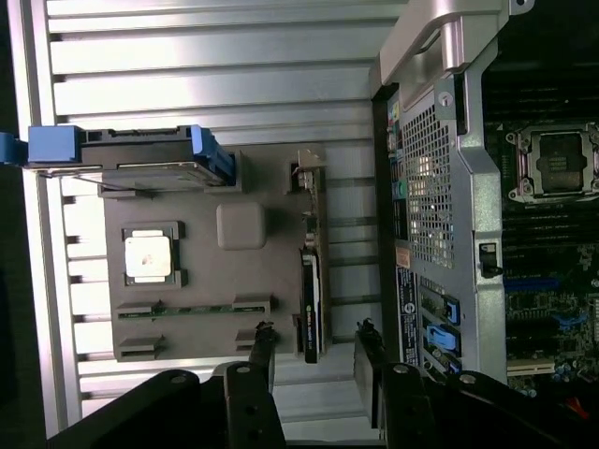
Pixel [328, 322] further away than the gpu at [311, 299]? Reply YES or NO.

YES

Pixel [312, 171] further away than pixel [515, 103]? Reply YES or NO.

NO

Estimate the camera's range to pixel [116, 123]. Give it in cm. Reply in plain English.

The camera sees pixel [116, 123] at a depth of 36.4 centimeters.

